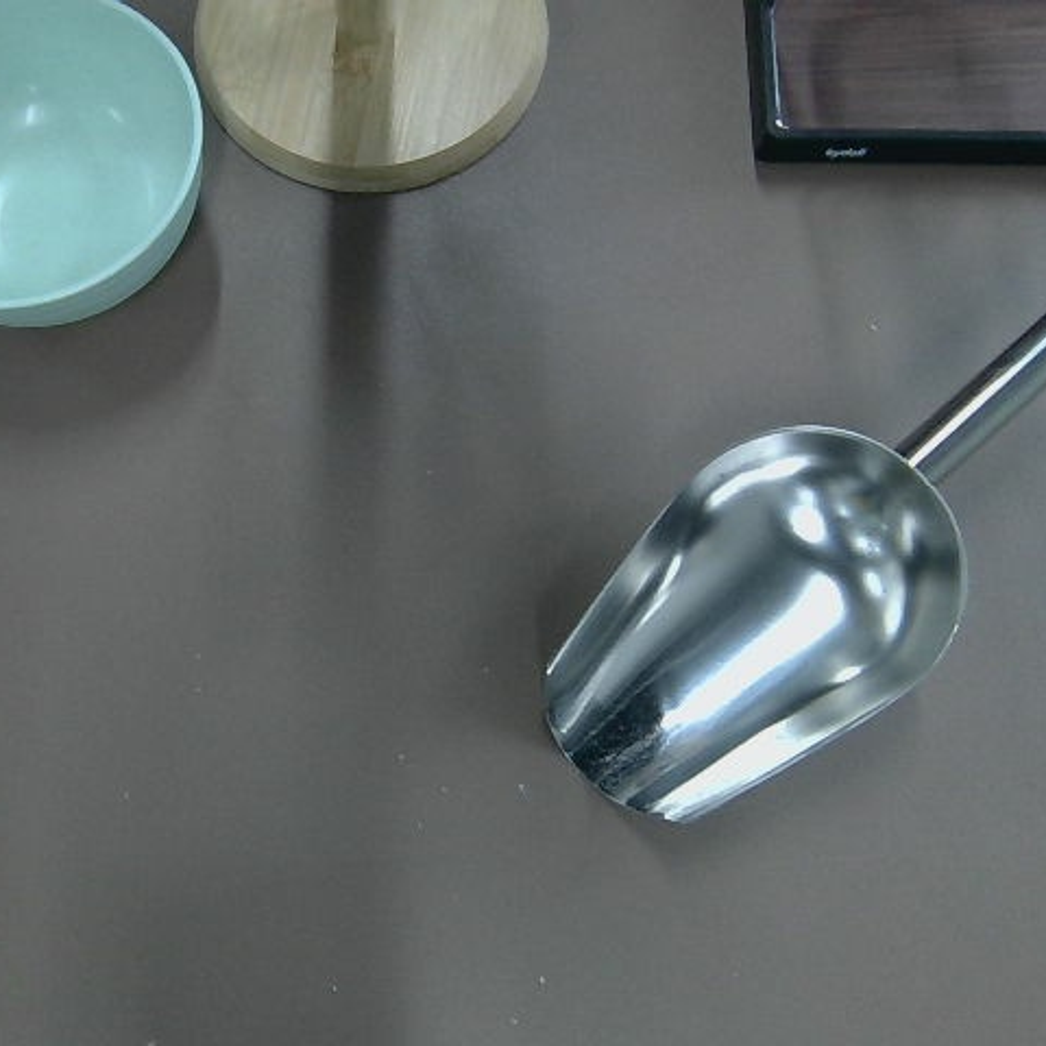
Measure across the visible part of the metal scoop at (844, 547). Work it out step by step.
Real size: about 9.3 cm
Edges: (776, 432), (922, 677)
Size in the image = sqrt((922 - 776)^2 + (677 - 432)^2) = 285 px
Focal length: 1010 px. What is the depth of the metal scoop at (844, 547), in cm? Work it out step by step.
Distance from the camera = focal length * real size / size in the image = 1010 * 9.3 / 285 = 33.0 cm
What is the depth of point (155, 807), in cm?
36.0
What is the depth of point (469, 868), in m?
0.352
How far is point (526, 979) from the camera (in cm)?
34.3
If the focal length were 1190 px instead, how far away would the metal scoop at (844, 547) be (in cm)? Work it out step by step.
Distance from the camera = focal length * real size / size in the image = 1190 * 9.3 / 285 = 38.8 cm
